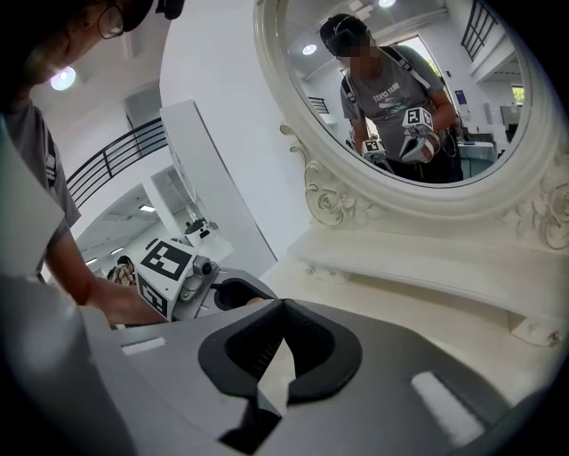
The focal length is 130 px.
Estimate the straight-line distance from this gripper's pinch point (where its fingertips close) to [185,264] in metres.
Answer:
0.132

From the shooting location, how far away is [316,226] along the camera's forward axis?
1.462 feet

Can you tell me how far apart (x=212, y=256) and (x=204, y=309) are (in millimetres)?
1004

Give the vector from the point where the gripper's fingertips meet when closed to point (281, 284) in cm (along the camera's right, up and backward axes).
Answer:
(-0.4, -13.1, -32.1)

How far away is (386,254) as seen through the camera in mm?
232

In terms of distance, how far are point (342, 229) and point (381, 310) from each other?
227 millimetres

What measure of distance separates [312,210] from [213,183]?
2.437 ft

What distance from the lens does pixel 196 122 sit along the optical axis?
0.696 metres

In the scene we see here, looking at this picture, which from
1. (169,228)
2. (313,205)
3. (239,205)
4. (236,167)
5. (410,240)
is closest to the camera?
(410,240)

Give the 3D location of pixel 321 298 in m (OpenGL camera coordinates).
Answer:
(0.094, -0.178, -0.317)

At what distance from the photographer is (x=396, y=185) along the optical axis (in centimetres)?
20.3

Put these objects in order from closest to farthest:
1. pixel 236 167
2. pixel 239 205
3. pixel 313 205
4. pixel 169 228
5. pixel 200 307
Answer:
pixel 200 307 → pixel 313 205 → pixel 236 167 → pixel 239 205 → pixel 169 228

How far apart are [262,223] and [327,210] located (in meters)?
0.638

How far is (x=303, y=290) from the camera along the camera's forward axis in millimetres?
366

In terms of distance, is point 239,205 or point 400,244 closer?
point 400,244

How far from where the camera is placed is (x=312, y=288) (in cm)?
36.1

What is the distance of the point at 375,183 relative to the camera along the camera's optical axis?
225mm

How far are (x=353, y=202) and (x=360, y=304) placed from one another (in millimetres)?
236

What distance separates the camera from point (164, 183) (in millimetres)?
2636

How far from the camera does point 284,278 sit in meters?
0.449

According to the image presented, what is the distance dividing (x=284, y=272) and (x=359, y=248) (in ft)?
0.918

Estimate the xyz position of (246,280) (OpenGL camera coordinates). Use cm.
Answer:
(-6.1, -8.1, -20.3)

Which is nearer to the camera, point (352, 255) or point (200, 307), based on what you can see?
point (200, 307)

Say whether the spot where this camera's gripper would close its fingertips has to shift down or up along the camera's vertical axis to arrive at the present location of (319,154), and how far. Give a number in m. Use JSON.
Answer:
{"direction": "up", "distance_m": 0.224}

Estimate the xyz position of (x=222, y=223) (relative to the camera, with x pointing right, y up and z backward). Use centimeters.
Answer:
(-42.7, 4.3, -87.6)

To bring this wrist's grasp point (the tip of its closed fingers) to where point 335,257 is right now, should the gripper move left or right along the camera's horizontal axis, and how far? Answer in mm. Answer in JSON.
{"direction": "right", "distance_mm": 125}
